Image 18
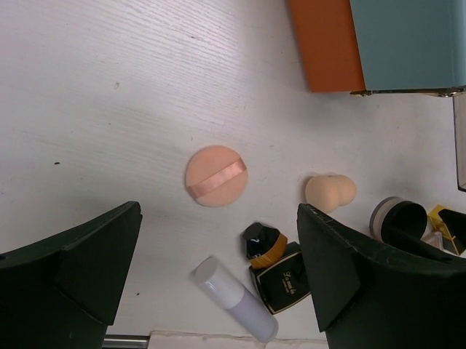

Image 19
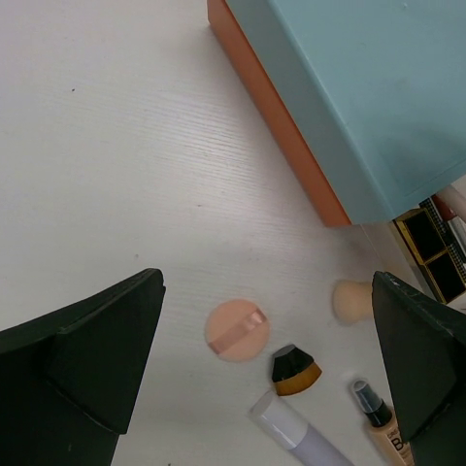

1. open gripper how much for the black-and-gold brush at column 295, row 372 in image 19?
About 4.3 centimeters.
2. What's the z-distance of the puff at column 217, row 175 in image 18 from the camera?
About 26.7 centimeters.
